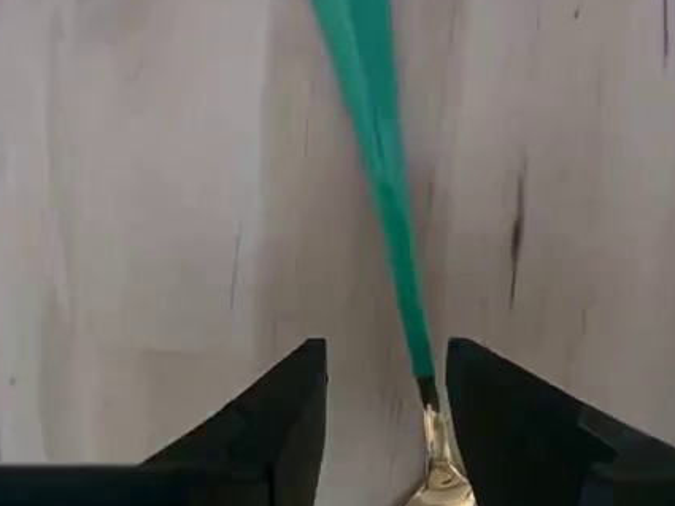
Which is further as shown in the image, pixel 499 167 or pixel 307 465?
pixel 499 167

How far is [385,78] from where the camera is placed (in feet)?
0.381

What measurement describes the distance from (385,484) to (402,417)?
0.70 inches

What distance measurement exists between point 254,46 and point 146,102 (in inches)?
1.10

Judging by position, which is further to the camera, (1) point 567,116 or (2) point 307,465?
(1) point 567,116

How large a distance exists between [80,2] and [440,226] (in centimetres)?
9.7

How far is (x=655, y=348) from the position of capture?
0.395 feet

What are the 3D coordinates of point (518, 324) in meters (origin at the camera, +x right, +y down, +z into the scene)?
(0.043, 0.017, 0.121)

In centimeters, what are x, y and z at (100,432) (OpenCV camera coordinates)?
(-5.9, 4.5, 12.6)

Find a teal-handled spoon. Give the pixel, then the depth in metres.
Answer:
(385, 168), 0.118 metres

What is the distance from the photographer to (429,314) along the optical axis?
121 millimetres

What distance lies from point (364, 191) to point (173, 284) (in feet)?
0.165

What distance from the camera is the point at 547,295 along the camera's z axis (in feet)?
0.394

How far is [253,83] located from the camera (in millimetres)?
118

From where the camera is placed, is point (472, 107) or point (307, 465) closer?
point (307, 465)

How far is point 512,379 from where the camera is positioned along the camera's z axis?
8.1 centimetres

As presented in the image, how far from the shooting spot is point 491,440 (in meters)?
0.081

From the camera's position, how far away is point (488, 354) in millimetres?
94
